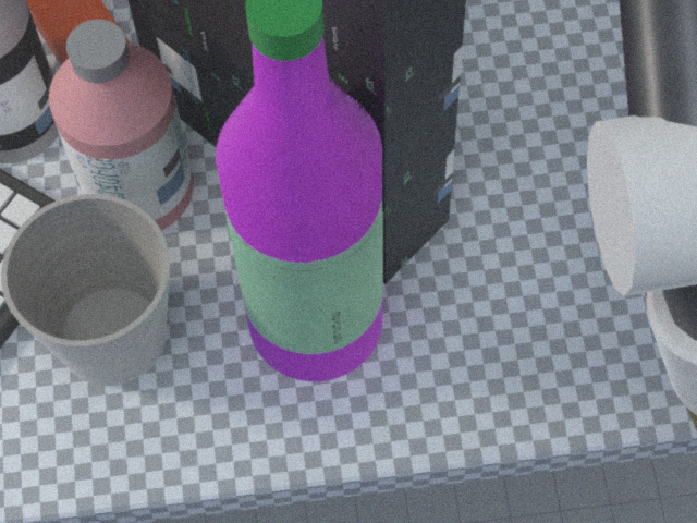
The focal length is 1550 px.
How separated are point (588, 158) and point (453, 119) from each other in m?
0.26

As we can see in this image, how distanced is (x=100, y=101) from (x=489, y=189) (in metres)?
0.24

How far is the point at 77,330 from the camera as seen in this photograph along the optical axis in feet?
2.85

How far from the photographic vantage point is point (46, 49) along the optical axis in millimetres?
956

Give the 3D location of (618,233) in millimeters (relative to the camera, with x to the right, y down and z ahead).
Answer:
(89, -9, 510)

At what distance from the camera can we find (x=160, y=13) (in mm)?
828

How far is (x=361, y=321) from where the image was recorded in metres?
0.81

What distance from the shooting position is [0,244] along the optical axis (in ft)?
2.88

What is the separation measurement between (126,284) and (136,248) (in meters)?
0.04

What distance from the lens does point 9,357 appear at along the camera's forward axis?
0.86 metres

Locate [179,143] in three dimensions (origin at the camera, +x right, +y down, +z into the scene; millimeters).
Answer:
(-93, -65, 852)

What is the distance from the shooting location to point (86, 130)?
801 millimetres

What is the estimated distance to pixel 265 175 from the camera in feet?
2.21

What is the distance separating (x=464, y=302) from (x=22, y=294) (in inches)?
9.65

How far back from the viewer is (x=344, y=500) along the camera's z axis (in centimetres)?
149.3

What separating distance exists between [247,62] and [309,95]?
16.0cm

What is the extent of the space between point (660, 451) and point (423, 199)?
19.1 centimetres

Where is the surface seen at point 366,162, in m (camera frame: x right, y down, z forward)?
(0.008, -0.044, 0.689)
